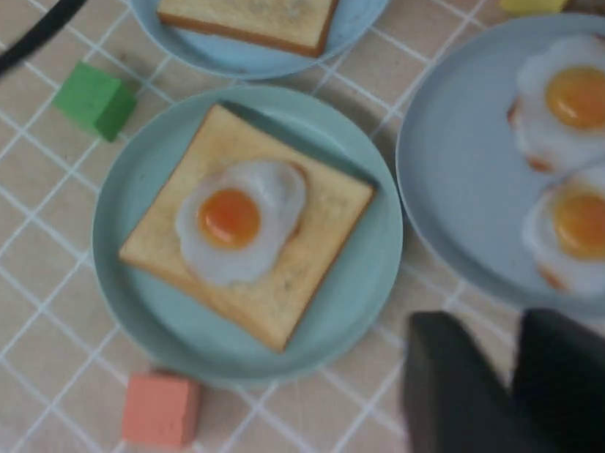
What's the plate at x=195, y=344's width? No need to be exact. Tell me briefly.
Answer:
19cm, roughly.
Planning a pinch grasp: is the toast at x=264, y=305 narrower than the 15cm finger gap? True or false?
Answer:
true
